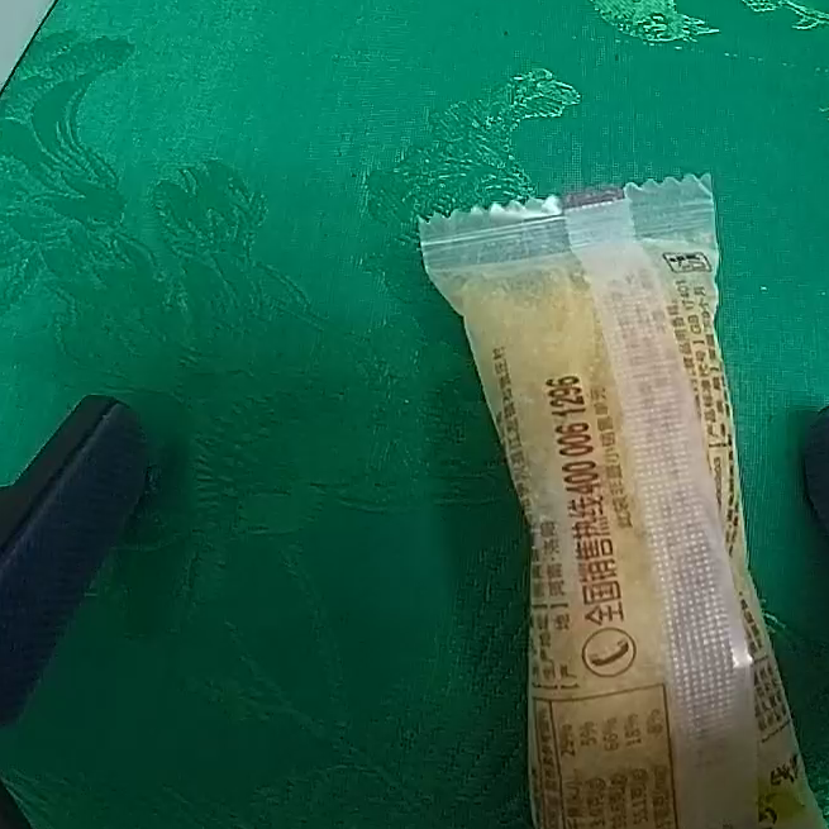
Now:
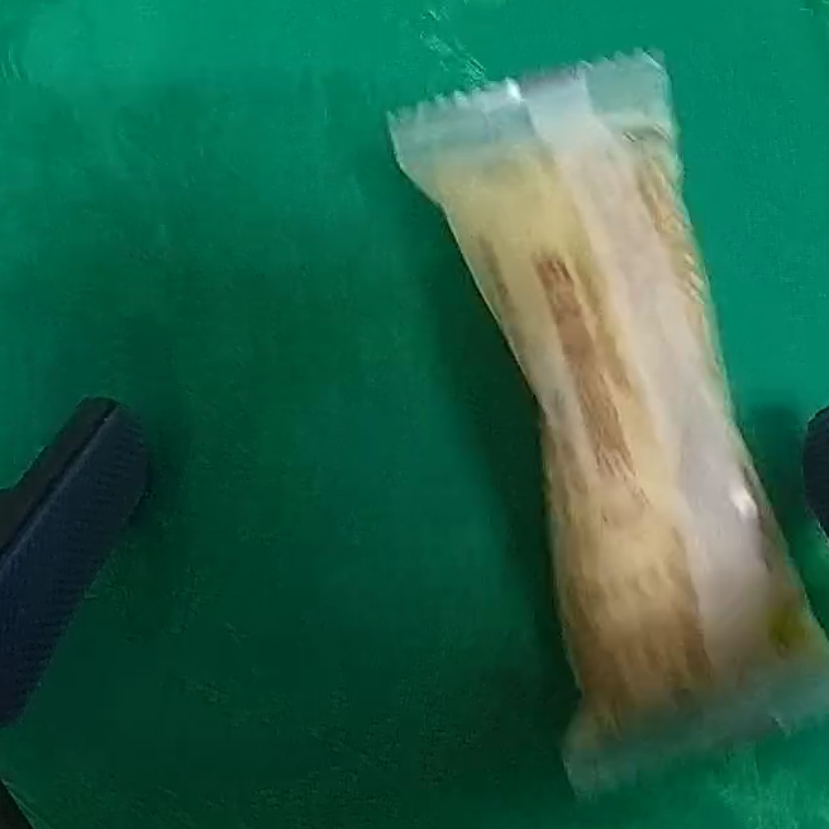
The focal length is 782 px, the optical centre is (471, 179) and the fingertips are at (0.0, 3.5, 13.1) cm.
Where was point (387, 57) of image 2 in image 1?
[434, 160]
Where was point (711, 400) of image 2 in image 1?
[720, 545]
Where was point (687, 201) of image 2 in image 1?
[722, 334]
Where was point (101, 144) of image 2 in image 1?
[138, 212]
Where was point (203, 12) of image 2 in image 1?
[258, 95]
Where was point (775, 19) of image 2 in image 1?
out of view
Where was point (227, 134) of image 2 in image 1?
[260, 219]
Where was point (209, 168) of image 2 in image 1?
[237, 251]
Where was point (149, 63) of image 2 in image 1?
[197, 138]
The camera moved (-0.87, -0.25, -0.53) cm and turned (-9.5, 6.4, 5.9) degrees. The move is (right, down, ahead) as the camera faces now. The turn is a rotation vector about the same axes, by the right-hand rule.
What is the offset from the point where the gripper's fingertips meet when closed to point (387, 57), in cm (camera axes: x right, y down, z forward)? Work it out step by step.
Match in image 1: (434, 160)
Lens distortion: small
Corrected for the turn = (434, 160) rotated by (9.5, -6.4, -5.9) degrees = (335, 36)
Shift in x = 335 - 387 = -52 px
Pixels from centre = 335 - 471 = -136 px
Depth = (focal length · move right - pixels from centre · move ahead) / shift = (782 · (-0.87) - (-136) · (-0.53)) / (-52) = (-680.34 - 72.08) / (-52) = -752.42 / (-52) = 14.5 cm
Right of the camera = (x - centre x) · depth / focal length = (387 - 471) · 14.5 / 782 = -1.6 cm
Down from the camera = (y - centre y) · depth / focal length = (57 - 179) · 14.5 / 782 = -2.3 cm
From the fingertips = (right, down, depth) - fingertips = (-1.6, -2.3, 14.5) - (0.0, 3.5, 13.1) = (-1.6, -5.8, 1.4) cm
Between the fingers? no
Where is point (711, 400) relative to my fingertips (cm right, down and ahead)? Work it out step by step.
Match in image 1: (720, 545)
Lens distortion: too large to triangulate
Depth ≈ 10.5 cm
Right of the camera ≈ 3.4 cm
Down from the camera ≈ 3.2 cm
From the fingertips = (right, down, depth) - fingertips = (3.4, 3.2, 10.5) - (0.0, 3.5, 13.1) = (3.4, -0.3, -2.6) cm
Between the fingers? maybe
